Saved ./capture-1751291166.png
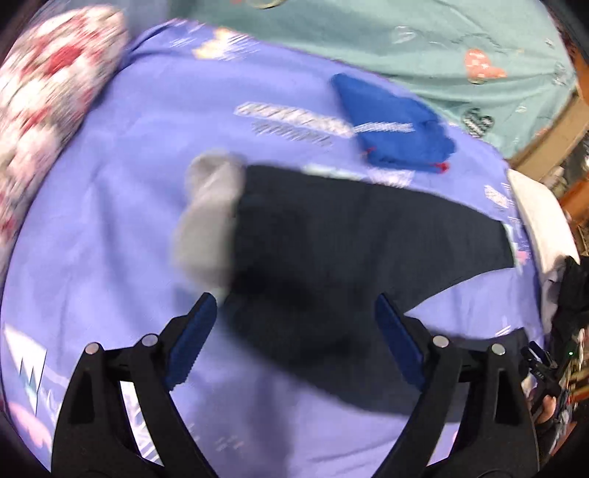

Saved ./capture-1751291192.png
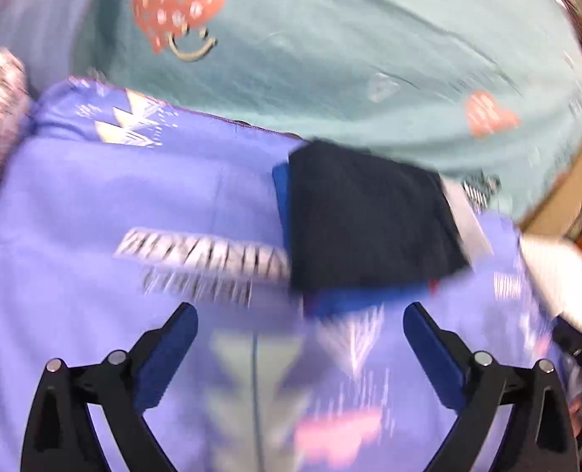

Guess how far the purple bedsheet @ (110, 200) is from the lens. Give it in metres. 0.227 m
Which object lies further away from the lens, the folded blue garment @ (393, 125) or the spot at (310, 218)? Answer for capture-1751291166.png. The folded blue garment @ (393, 125)
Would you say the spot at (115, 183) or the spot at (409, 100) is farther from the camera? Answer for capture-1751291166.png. The spot at (409, 100)
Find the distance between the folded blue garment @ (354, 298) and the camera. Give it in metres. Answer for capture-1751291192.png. 0.235 m
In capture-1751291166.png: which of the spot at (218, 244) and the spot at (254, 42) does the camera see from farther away The spot at (254, 42)
